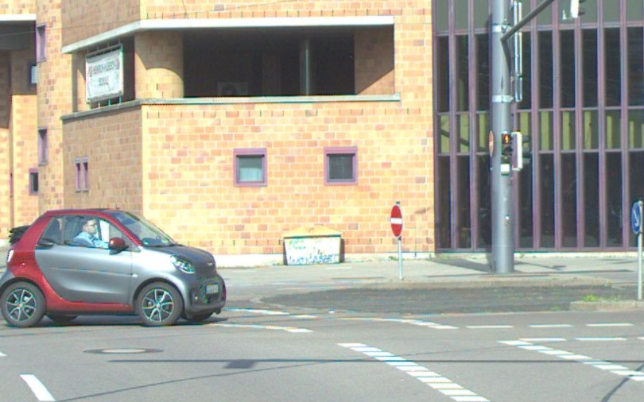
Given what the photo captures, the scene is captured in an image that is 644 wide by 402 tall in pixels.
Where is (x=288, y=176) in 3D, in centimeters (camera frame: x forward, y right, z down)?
(7231, -90, -63)

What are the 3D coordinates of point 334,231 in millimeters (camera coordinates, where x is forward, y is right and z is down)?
(71011, 316, 791)

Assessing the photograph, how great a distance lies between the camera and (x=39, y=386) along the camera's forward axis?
22418mm

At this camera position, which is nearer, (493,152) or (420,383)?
(420,383)

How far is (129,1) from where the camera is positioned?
77529mm

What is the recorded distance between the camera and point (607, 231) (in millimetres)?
70679

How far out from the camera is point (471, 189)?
74875 millimetres

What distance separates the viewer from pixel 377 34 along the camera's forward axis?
246ft

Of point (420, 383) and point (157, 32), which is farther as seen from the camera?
point (157, 32)

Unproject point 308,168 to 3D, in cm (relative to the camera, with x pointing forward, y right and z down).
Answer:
(7232, -35, -85)

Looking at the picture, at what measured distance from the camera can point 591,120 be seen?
241 feet

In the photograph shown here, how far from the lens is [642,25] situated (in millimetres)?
70361

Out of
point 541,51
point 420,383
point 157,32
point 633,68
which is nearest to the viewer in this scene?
point 420,383

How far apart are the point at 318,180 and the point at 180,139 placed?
3.81m

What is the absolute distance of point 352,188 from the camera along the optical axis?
72280mm

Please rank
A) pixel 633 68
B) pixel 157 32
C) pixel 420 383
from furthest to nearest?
pixel 157 32 → pixel 633 68 → pixel 420 383

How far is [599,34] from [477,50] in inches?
143

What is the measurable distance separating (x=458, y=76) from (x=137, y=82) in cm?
981

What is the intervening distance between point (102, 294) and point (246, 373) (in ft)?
36.3

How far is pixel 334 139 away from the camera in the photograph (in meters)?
72.3

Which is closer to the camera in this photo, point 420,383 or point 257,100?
point 420,383

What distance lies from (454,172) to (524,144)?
8.33 metres

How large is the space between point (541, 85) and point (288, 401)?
4378cm
